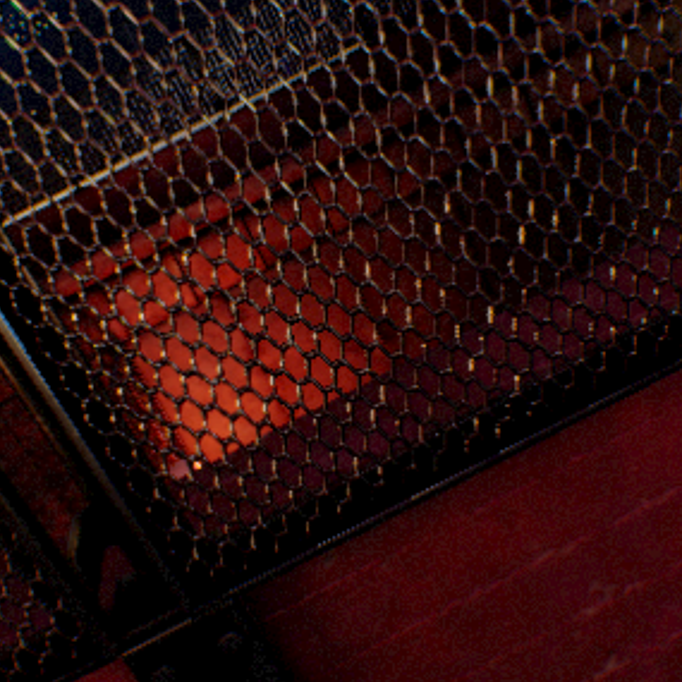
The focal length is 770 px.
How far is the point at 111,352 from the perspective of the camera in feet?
39.4

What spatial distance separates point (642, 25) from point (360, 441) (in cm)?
1264

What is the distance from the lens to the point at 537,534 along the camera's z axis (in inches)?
64.1

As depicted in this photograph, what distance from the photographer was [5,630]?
1.63 metres

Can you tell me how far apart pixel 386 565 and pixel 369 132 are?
10718mm

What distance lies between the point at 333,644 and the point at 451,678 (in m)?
0.29

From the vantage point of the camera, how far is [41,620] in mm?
1603

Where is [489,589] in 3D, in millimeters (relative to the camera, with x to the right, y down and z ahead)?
(310, 530, 1645)

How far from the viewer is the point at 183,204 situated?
11.7 metres

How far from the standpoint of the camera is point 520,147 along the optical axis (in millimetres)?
12486

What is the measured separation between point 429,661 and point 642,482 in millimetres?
596

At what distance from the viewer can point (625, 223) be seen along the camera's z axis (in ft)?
43.8

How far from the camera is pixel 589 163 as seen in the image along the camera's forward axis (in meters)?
12.8

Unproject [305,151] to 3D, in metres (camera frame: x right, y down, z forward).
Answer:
(-0.58, -2.84, 11.52)

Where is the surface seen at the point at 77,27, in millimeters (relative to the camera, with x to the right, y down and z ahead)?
(-347, -409, 986)

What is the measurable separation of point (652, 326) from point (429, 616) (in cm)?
76

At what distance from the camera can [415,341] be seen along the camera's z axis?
13113 mm
